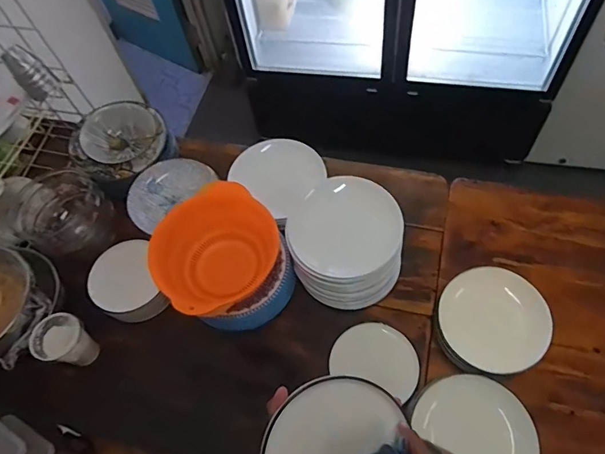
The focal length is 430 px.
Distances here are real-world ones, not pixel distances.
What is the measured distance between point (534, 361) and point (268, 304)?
49.2cm

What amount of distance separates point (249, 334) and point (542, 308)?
54.9 centimetres

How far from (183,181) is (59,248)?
0.28m

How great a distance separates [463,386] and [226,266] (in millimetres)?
478

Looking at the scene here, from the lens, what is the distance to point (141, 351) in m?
0.90

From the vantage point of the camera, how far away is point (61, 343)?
2.594 feet

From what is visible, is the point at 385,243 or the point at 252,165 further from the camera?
the point at 252,165

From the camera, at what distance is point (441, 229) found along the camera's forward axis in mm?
946

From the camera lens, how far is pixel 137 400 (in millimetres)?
893

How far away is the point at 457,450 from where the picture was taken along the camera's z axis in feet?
2.05

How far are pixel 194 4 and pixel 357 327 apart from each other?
1917 mm

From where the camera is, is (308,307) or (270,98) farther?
(270,98)

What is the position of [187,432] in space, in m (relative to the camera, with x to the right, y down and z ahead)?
(-0.228, 0.414, 0.853)

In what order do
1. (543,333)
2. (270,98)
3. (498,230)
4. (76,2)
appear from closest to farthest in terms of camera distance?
(543,333), (498,230), (76,2), (270,98)

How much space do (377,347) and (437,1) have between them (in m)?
1.66

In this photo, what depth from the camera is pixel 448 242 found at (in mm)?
928

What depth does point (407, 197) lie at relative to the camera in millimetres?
1002

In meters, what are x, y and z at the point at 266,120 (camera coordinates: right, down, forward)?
(-0.155, -0.465, 1.968)

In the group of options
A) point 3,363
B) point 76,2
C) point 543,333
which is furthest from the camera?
point 76,2

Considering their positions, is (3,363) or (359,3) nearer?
(3,363)

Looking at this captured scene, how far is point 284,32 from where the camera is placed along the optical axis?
1722mm

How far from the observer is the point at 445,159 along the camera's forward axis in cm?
176.7

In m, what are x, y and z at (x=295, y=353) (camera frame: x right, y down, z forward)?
(-0.012, 0.246, 0.816)
